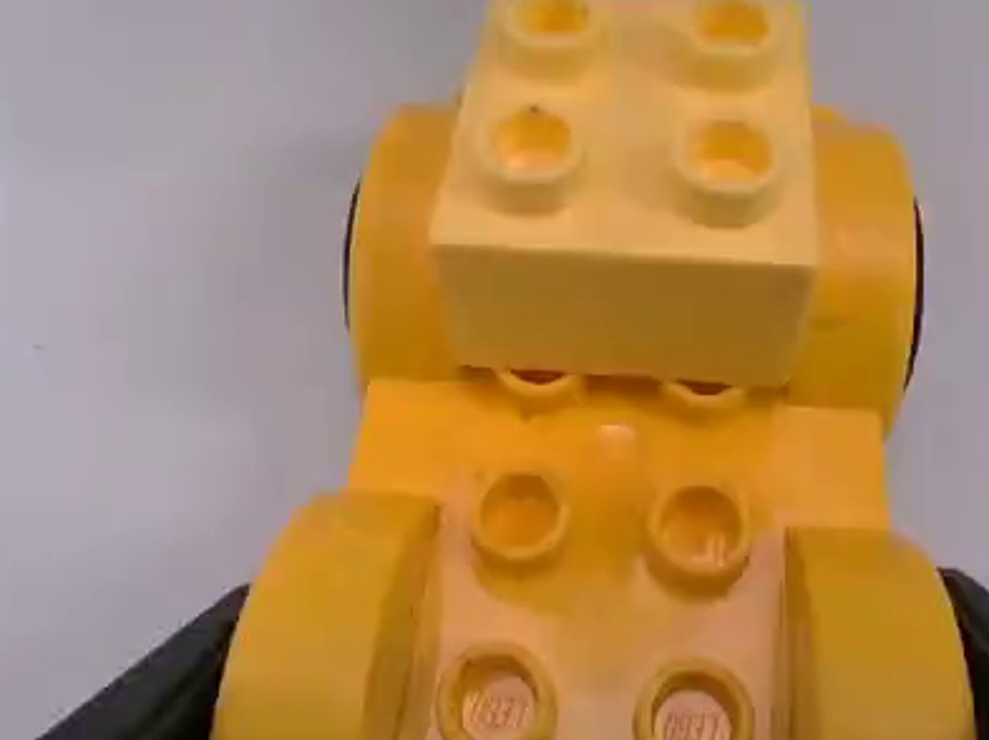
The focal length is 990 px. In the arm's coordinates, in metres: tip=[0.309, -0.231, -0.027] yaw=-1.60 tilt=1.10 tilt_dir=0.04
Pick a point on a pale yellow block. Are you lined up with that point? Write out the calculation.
Pale yellow block: at (630, 308)
Going straight down, the gripper lands at: (597, 630)
Error right in the image ≈ 0.006 m
Error up in the image ≈ 0.019 m
Image right, in the arm's axes = (cos(yaw), sin(yaw)) = (cos(-1.60), sin(-1.60)) = (-0.029, -1.000)
Image up, in the arm's axes = (-sin(yaw), cos(yaw)) = (1.000, -0.029)
Move = error right × image right + error up × image up = 0.006 × (-0.029, -1.000) + 0.019 × (1.000, -0.029) = (0.019, -0.007) m
New position = tip + move = (0.309, -0.231) + (0.019, -0.007) = (0.328, -0.238) m
Length of the move = √(0.019² + (-0.007)²) = 0.02025 m
Lined up (within 0.02 m)? 0.02025 ≥ 0.02, so no
